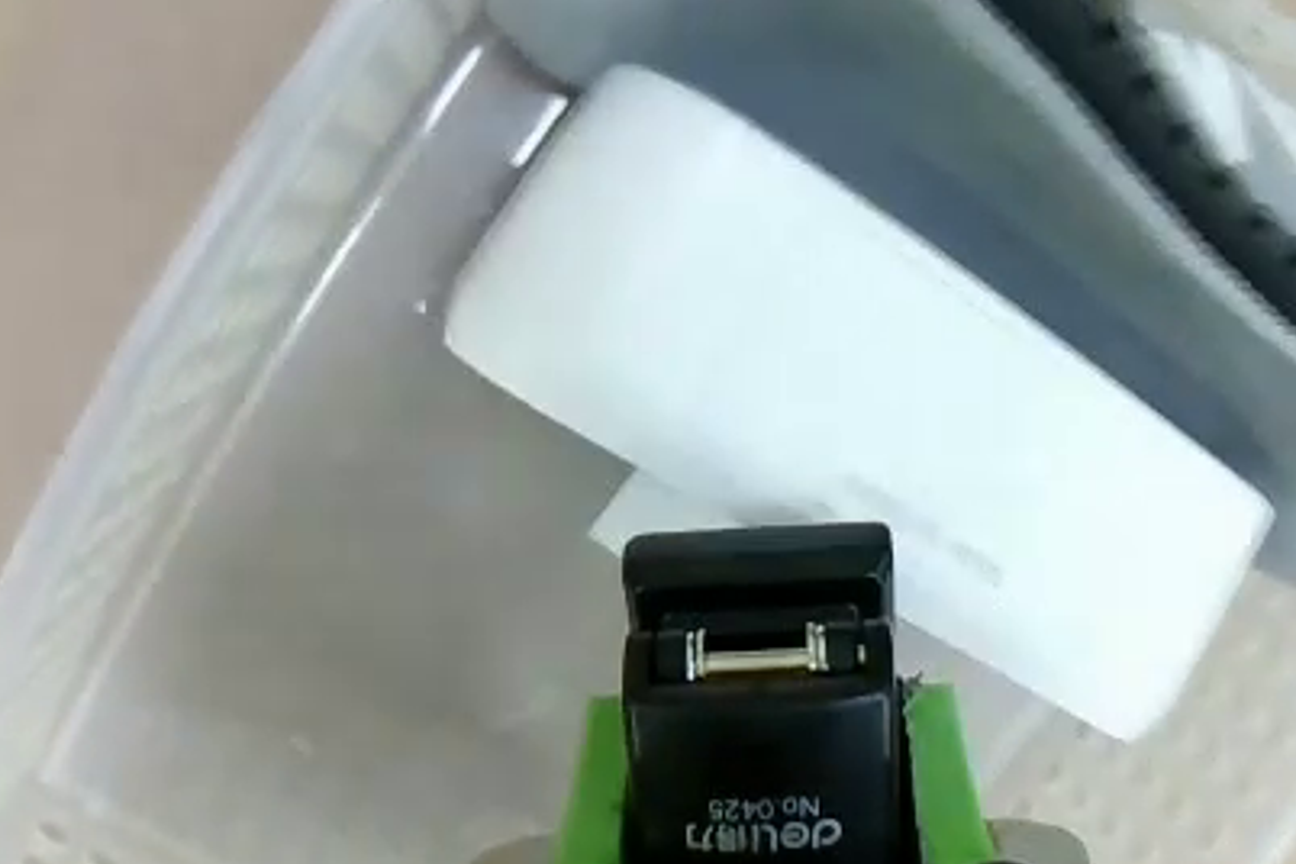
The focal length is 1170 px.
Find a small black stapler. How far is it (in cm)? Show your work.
Pixel: (756, 826)
Opposite edges: (623, 858), (909, 836)
Size in the image = sqrt((909 - 623)^2 + (858 - 836)^2) = 287 px
Physical size ≈ 3.0 cm
Depth = focal length * physical size / size in the image = 1170 * 3.0 / 287 = 12.2 cm
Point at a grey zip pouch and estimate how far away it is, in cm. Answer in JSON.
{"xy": [1071, 246], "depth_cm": 15.7}
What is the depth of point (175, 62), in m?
0.200
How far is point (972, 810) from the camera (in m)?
0.115
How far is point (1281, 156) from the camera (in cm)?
20.1
